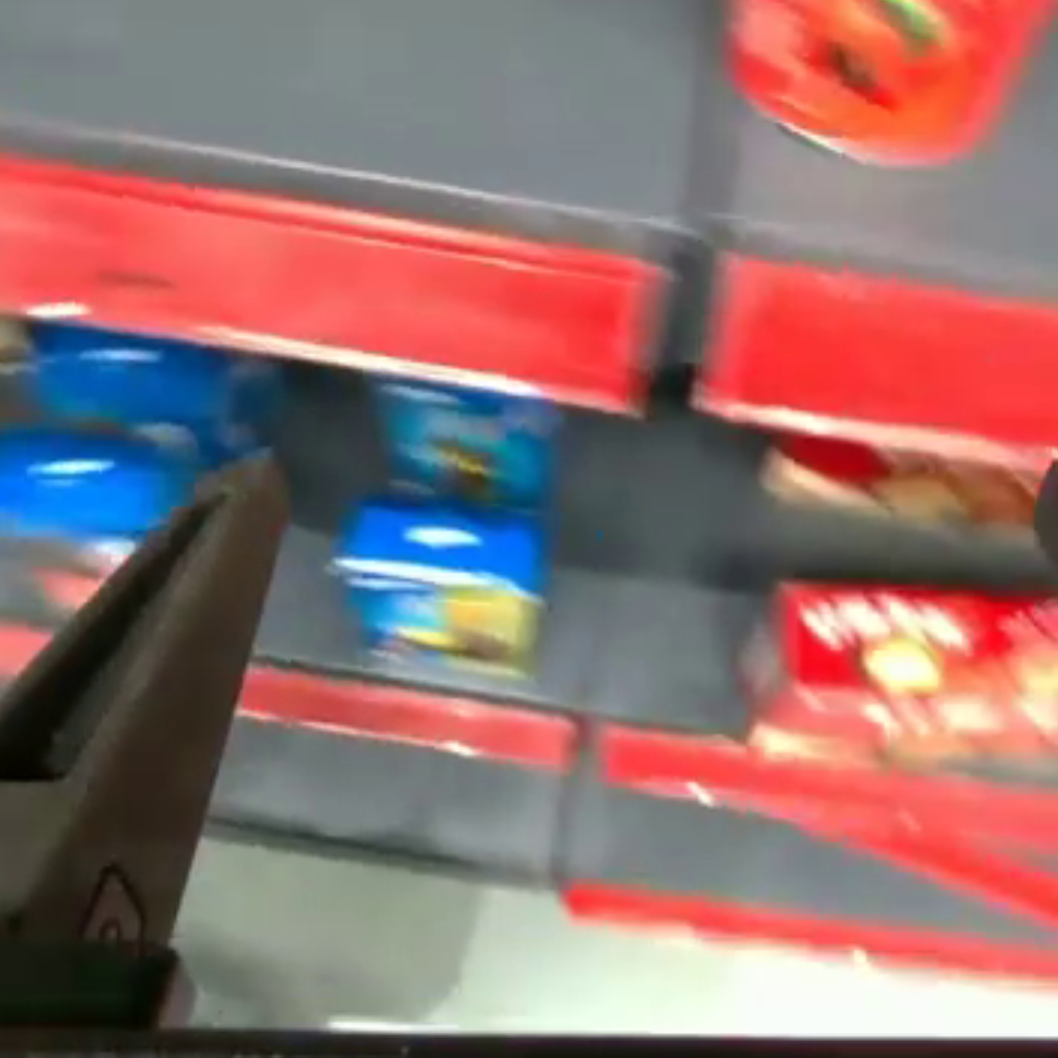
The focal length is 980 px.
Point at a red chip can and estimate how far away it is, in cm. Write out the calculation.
Location: (888, 49)
Edges: (735, 71), (1017, 71)
Apparent size = 1017 − 735 = 282 px
Real size ≈ 7.4 cm
Distance = focal length × real size / apparent size = 980 × 7.4 / 282 = 25.7 cm
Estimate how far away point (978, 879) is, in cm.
99.2
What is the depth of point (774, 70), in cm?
25.3
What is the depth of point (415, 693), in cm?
62.4
